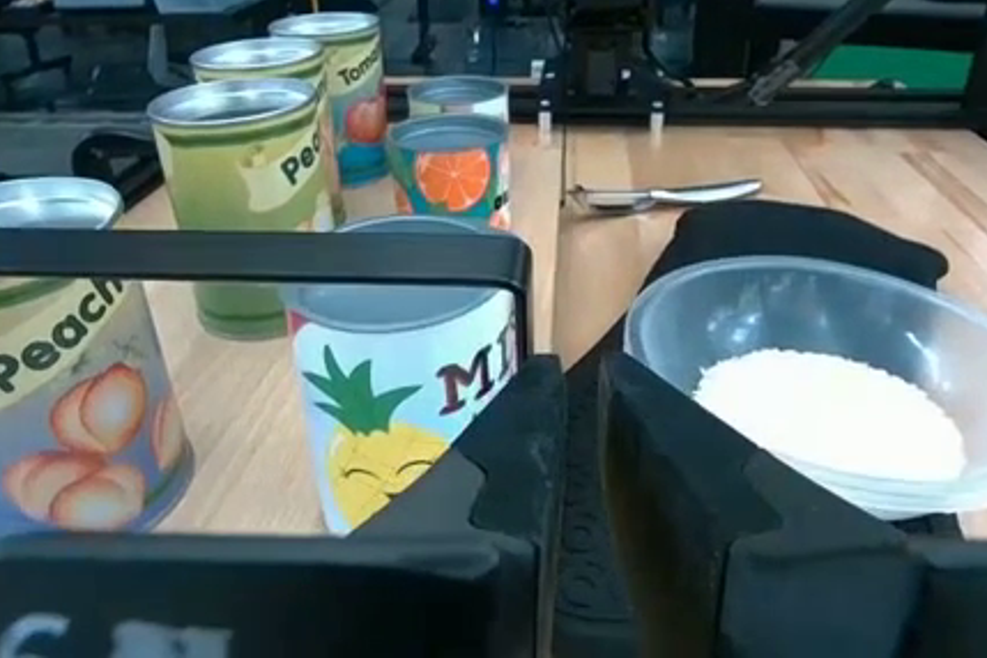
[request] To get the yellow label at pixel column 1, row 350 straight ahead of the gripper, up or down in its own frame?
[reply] down
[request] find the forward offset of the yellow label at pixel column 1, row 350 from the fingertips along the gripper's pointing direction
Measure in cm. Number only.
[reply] 7.1
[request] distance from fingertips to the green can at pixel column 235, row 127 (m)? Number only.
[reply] 0.221
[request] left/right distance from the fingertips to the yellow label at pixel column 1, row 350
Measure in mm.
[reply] left 139
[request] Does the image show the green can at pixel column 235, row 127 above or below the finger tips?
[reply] above
